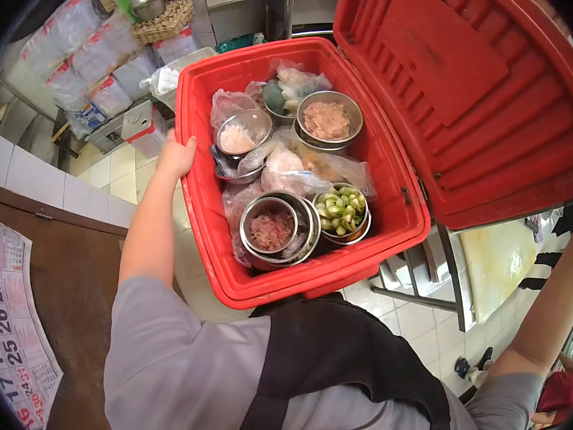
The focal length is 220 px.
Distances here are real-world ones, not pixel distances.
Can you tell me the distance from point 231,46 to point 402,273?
5.392ft

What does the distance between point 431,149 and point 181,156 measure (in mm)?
527

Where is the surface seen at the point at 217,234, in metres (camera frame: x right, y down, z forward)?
(-0.145, 0.040, 0.443)

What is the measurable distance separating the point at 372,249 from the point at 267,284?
0.702 ft

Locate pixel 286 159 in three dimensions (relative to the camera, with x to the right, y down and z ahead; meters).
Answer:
(0.000, -0.141, 0.554)

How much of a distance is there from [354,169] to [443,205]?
22.2 cm

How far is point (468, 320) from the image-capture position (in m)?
0.42

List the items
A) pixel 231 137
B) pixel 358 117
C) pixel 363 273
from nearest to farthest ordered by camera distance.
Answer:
pixel 363 273 < pixel 358 117 < pixel 231 137

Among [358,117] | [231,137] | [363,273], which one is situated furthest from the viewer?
[231,137]

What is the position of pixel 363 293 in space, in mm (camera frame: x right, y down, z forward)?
(477, 486, 1244)

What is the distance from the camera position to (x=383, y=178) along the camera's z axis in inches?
20.31

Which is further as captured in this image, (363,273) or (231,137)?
(231,137)

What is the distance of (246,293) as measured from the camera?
38.5 centimetres

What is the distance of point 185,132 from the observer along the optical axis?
0.45 meters

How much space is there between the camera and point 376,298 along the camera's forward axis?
124.7 centimetres

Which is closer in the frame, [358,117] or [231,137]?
[358,117]

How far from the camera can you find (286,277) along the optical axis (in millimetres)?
396

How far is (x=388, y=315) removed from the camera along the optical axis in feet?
4.05

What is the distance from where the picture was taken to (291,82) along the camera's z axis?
0.57m

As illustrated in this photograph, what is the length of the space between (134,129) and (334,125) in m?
1.22

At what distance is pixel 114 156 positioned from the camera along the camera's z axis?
1.30 meters

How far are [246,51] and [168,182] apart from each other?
43.7 cm
